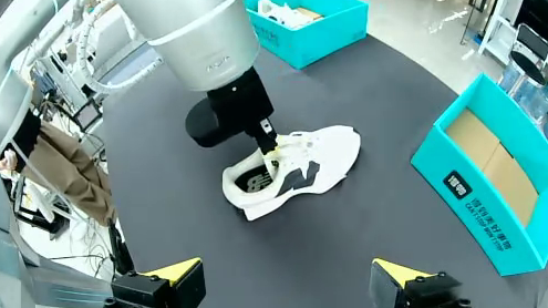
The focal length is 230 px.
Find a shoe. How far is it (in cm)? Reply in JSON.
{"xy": [304, 164], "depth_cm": 41.9}
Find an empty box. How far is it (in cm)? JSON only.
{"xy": [487, 196], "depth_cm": 29.8}
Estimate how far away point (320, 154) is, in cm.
43.4
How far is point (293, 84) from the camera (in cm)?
59.9
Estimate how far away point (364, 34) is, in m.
0.65
